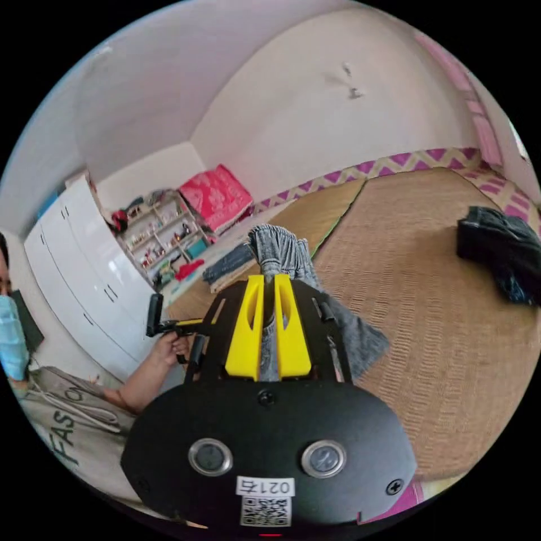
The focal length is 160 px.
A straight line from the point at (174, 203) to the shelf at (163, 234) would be 72 cm long.
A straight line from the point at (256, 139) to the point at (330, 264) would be 276 cm long.
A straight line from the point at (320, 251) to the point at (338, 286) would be 32 cm long.
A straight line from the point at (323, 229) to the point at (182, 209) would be 319 cm long.
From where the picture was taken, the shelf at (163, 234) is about 288 cm away.
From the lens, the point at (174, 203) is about 292 cm away.
